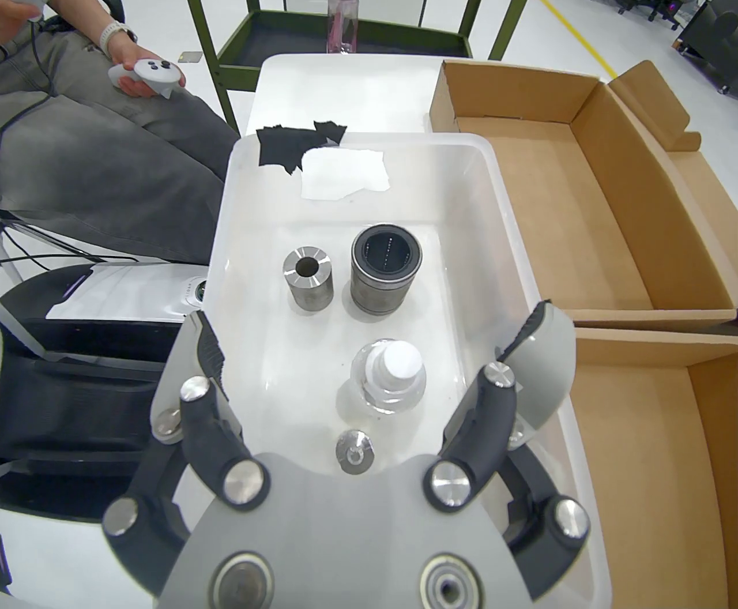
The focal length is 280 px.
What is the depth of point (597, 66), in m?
1.688
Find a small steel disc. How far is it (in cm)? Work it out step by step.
Pixel: (355, 448)
Edge pixels: (337, 457), (372, 447)
Size in pixels = √((372 − 337)² + (457 − 447)²) = 36 px
True size ≈ 2.2 cm
Distance from the camera = focal length × true size ÷ size in pixels = 280 × 2.2 ÷ 36 = 17.1 cm
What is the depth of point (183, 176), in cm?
46.9
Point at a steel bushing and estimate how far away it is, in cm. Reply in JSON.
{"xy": [309, 278], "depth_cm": 21.4}
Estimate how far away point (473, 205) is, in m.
0.224
